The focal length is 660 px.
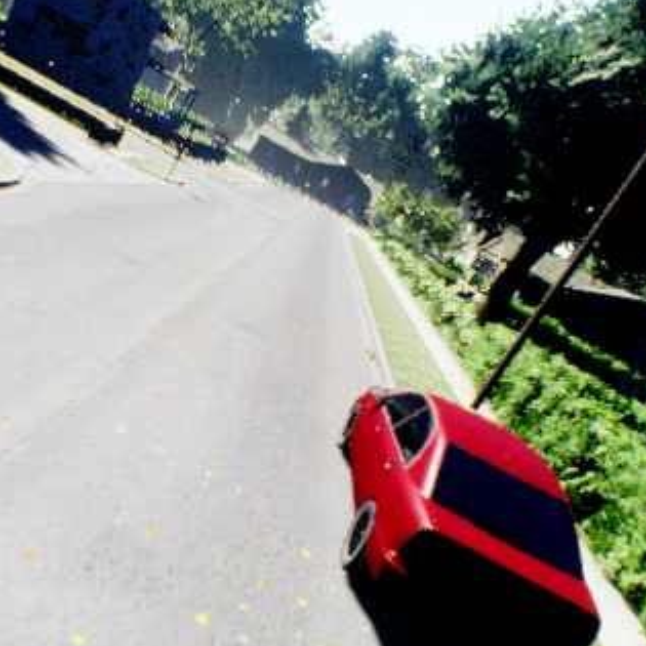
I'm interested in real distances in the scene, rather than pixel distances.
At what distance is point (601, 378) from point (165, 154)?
35.6m

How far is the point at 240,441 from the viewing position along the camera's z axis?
7.75m

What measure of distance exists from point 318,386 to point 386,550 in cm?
598

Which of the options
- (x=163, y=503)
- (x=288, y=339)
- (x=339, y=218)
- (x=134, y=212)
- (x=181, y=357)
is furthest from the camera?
(x=339, y=218)

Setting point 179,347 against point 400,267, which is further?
point 400,267

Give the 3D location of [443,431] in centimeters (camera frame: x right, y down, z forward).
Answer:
(113, 107, 677)

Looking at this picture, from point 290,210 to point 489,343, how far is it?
30257 millimetres

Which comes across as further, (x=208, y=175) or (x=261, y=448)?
(x=208, y=175)

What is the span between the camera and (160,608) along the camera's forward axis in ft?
14.8

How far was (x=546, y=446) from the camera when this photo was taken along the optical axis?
14.7 m

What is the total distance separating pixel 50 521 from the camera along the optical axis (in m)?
4.59

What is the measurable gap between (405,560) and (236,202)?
29.6m

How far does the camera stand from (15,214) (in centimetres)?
1095

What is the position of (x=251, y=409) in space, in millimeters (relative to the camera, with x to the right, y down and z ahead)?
(-1011, 1164, 8859)

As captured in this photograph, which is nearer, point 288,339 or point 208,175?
point 288,339

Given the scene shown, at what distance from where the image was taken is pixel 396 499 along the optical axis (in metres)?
6.12

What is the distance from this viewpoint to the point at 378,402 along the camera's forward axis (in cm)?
868

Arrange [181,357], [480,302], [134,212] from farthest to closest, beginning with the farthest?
[480,302] > [134,212] > [181,357]

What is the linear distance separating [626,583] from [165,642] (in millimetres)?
7943

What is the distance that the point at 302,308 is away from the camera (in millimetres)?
17229

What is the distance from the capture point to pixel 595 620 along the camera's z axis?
18.8 ft

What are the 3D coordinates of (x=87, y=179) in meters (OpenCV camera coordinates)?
(-6.55, -3.99, 17.31)

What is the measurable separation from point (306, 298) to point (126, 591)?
14743mm
